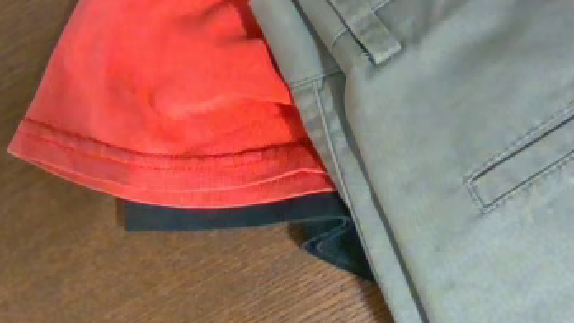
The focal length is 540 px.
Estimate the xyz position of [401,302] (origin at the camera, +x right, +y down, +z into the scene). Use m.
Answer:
(0.044, 0.055, 0.209)

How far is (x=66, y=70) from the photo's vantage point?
0.215 m

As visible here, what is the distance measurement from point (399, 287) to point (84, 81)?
0.492 ft

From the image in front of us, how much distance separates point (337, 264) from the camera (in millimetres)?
222

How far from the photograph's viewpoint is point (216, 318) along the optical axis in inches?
8.60

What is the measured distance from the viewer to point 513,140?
199 mm

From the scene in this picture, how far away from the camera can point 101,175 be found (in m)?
0.213

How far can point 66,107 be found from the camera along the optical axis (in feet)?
0.706

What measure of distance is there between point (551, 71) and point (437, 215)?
0.063 meters

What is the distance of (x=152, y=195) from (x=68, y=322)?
6.6 centimetres

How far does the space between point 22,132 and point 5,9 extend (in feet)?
0.183

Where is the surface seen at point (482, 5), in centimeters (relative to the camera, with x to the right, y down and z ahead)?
(6.7, -5.4, 20.0)

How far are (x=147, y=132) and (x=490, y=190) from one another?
132 millimetres

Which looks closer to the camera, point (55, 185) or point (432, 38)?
point (432, 38)

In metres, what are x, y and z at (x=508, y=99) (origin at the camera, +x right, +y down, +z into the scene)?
(0.077, -0.021, 0.199)

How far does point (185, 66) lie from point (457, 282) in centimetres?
13.3

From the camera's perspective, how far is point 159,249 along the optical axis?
0.219 metres

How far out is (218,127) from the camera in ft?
0.720

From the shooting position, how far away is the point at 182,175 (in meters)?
0.216

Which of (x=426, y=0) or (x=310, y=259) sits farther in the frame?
(x=310, y=259)
